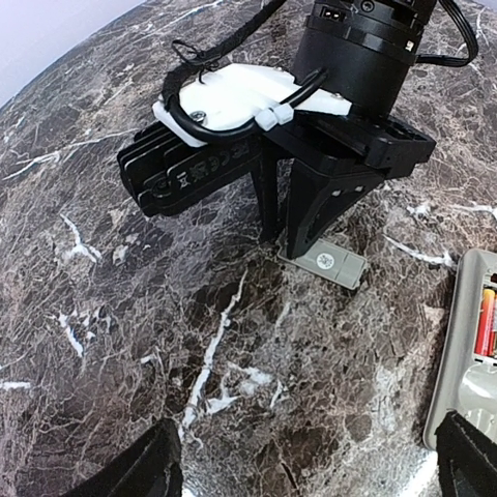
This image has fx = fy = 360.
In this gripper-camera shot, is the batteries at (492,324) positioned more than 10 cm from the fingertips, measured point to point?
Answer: Yep
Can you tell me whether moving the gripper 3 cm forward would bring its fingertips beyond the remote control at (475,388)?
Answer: Nope
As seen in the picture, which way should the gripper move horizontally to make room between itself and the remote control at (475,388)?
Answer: Left
